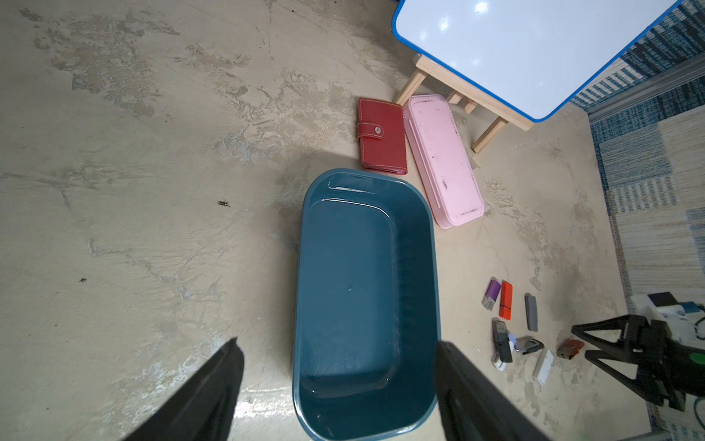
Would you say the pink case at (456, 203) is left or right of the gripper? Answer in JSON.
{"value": "right"}
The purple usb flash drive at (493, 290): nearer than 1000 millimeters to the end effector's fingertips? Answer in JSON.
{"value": true}
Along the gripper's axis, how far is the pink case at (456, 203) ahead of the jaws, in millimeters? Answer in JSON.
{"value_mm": 280}
